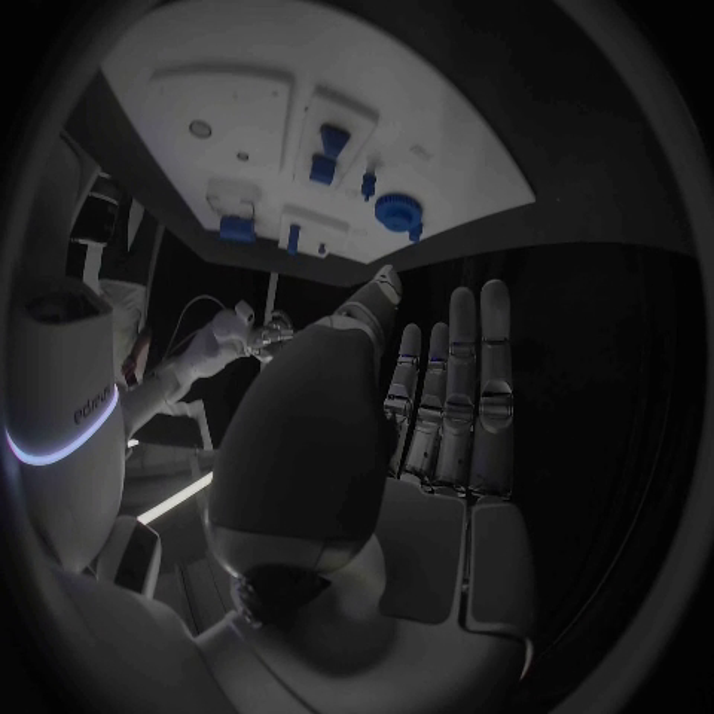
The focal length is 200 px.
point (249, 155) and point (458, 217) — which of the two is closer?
point (249, 155)

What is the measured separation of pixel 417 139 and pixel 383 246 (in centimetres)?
23.0

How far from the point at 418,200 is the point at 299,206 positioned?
0.168 meters

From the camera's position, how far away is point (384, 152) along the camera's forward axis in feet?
0.498

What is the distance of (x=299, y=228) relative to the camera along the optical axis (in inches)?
11.53

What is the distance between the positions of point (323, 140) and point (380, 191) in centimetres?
9.7

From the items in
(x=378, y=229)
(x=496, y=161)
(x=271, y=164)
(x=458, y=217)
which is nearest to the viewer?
(x=496, y=161)

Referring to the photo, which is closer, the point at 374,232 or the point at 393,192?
the point at 393,192

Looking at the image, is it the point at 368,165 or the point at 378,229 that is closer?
the point at 368,165

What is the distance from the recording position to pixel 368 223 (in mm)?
289

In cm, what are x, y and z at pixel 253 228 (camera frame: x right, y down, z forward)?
(-19.7, -19.2, 31.9)

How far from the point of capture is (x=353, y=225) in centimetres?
30.1

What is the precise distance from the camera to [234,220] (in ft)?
0.921

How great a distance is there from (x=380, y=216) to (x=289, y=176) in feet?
0.386

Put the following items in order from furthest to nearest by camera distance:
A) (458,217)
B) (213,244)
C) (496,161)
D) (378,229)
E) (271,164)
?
(213,244), (378,229), (458,217), (271,164), (496,161)

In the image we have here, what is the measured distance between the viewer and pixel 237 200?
0.210m

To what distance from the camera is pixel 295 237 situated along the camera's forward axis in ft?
0.961

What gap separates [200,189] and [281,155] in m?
0.160

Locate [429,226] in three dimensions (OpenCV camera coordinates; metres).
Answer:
(0.099, -0.151, 0.262)

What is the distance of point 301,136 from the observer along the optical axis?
13.6cm

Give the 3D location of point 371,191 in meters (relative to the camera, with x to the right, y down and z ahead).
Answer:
(0.011, -0.131, 0.175)

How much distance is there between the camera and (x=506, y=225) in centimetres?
21.3

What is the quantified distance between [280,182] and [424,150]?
0.172 m
